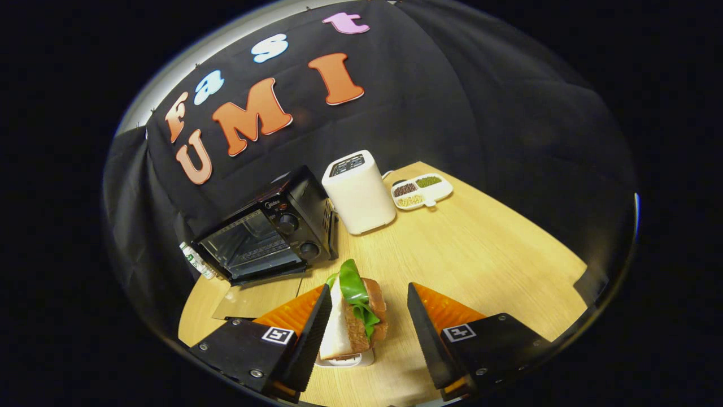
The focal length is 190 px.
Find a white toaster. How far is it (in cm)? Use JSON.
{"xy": [352, 182], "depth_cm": 33.3}
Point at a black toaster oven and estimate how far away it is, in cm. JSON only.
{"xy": [274, 238], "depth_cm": 43.8}
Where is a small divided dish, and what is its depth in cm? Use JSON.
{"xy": [427, 188], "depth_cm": 42.3}
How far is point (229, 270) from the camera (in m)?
0.352
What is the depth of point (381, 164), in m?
0.710
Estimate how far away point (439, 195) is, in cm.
39.1
